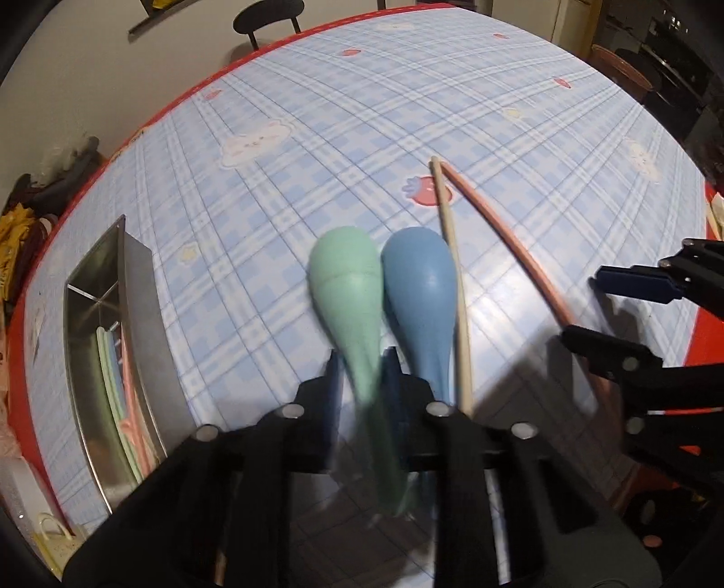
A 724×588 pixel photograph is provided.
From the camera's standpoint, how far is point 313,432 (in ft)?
0.236

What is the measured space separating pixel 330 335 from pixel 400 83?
0.775 ft

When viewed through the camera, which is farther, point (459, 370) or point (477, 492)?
point (459, 370)

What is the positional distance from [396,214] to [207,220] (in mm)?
133

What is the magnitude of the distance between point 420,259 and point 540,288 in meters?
0.073

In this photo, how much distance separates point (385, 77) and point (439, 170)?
14.8 centimetres

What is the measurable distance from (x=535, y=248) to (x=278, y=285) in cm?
15.0

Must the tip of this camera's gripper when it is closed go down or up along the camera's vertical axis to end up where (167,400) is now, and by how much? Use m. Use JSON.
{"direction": "down", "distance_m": 0.023}

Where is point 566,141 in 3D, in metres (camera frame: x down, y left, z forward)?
(-0.131, -0.180, 0.170)

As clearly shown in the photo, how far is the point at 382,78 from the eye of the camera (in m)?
0.216

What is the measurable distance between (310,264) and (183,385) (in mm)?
107

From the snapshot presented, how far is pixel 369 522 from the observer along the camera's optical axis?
0.336 ft

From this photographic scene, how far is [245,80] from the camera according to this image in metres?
0.256

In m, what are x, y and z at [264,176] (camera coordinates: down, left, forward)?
(-0.082, 0.070, 0.181)

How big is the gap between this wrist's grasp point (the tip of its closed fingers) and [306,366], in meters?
0.028

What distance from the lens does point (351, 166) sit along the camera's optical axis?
0.572 feet

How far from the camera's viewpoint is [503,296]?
134 mm

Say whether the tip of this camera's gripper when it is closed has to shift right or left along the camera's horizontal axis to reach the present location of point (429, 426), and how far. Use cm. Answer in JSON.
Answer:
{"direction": "right", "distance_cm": 2.0}

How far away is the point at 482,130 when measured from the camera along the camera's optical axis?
0.177 metres

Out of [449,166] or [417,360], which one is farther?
[449,166]

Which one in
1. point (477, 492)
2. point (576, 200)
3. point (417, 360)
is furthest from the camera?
point (576, 200)

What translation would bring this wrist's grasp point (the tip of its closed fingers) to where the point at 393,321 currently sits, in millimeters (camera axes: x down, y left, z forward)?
(-19, -16, 6)

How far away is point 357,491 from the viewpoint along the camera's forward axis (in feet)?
0.359

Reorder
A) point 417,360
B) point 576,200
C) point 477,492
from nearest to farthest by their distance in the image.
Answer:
point 477,492
point 417,360
point 576,200

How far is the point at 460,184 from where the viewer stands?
0.522ft

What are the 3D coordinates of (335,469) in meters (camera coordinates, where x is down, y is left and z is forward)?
(0.086, 0.013, 0.114)

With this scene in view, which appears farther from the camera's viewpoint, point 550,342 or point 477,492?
point 550,342
